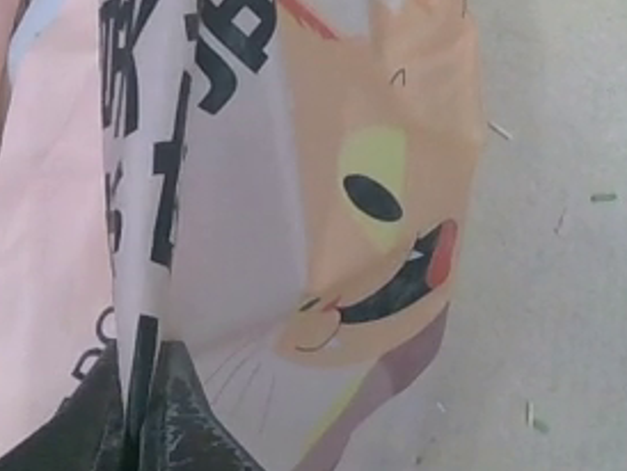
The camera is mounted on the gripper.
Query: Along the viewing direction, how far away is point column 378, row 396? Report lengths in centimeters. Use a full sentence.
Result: Along the camera's viewing axis, point column 378, row 396 is 19.3 centimeters out.
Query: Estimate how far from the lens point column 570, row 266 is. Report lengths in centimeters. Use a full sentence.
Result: In camera coordinates, point column 570, row 266 has a depth of 28.1 centimeters.
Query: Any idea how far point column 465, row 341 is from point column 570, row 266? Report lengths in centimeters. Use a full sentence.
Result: The distance separating point column 465, row 341 and point column 570, row 266 is roughly 3.9 centimeters.
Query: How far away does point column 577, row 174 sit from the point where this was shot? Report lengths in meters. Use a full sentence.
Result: The distance from the camera to point column 577, row 174 is 0.283 meters.
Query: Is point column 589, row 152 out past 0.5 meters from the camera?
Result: no
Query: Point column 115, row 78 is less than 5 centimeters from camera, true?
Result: no
